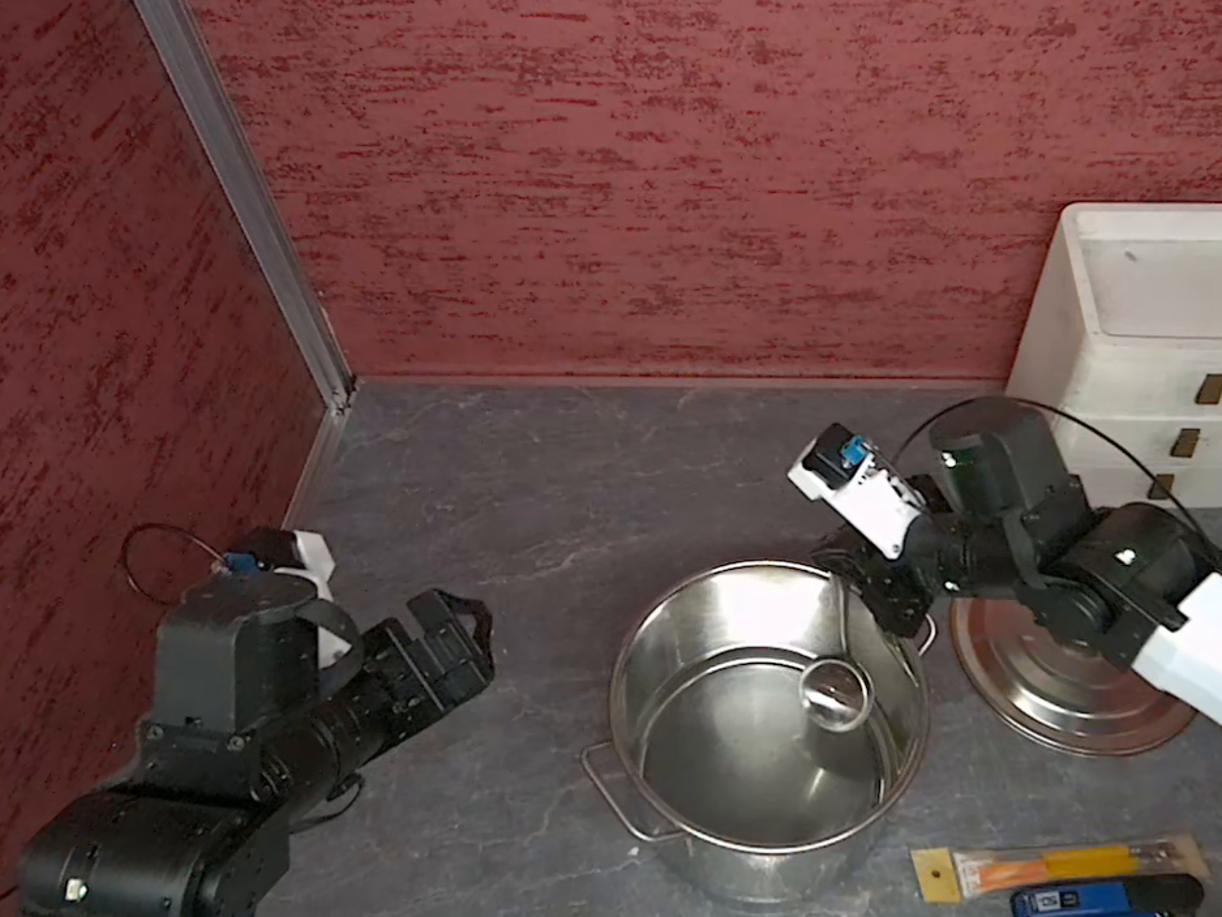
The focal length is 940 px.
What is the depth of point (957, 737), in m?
0.93
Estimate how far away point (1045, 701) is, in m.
0.94
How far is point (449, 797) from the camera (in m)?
0.88
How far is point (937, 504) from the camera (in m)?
0.67
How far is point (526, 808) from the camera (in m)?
0.88
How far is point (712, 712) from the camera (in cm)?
92.7
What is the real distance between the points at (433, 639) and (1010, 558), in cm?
33.8
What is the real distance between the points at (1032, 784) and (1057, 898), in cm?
11.8
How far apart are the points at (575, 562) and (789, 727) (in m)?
0.31
